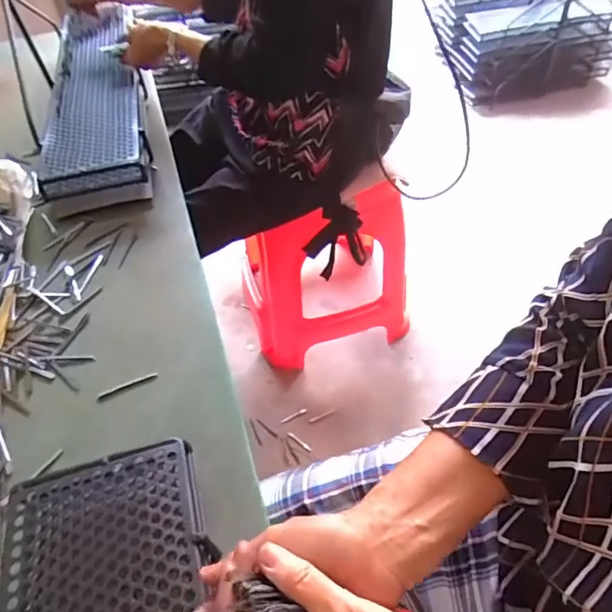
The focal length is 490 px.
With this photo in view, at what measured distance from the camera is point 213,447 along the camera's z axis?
1.659ft

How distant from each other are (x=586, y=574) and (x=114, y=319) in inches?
20.70

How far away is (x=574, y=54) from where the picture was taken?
202.8 centimetres

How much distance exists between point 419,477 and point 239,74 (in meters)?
0.75

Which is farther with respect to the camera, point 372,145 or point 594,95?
point 594,95

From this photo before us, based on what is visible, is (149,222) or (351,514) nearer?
(351,514)

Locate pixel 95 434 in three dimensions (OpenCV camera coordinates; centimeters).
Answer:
(-22.2, 13.5, 51.6)

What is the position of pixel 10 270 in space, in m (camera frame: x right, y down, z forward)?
(-0.385, -0.046, 0.633)

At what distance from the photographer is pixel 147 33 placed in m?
0.82

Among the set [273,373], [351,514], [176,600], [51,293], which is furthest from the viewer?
[273,373]

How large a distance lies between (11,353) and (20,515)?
0.25 meters

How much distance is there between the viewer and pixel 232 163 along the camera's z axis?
895mm

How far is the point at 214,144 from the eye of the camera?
100.6 cm

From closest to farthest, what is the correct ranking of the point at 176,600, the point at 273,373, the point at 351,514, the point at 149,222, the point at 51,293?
1. the point at 351,514
2. the point at 176,600
3. the point at 51,293
4. the point at 149,222
5. the point at 273,373

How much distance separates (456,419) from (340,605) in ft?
0.46

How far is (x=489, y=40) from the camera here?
79.24 inches

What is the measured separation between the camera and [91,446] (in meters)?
0.51

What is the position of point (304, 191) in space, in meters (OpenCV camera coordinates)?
(-0.004, -0.204, 0.871)

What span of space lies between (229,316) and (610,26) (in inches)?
79.12

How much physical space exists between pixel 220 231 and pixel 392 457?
57.3 cm

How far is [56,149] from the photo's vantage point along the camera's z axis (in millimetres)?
740

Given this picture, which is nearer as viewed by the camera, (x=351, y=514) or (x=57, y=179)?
(x=351, y=514)

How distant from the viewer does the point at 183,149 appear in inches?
39.96
